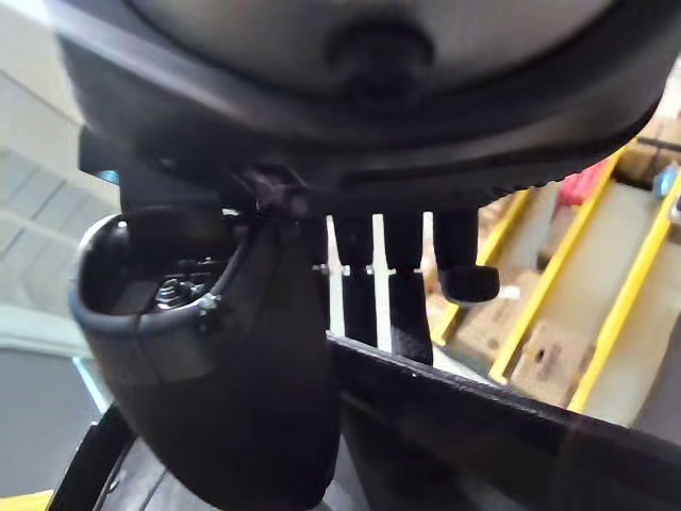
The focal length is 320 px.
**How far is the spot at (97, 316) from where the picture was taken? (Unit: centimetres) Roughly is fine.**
Around 5 cm

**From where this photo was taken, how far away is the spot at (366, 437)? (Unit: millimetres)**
Around 76 mm

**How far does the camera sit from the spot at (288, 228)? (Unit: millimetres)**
Around 69 mm

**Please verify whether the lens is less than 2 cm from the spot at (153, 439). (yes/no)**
No

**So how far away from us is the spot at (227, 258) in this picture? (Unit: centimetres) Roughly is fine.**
Around 6 cm

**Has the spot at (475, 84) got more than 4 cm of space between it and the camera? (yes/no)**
Yes

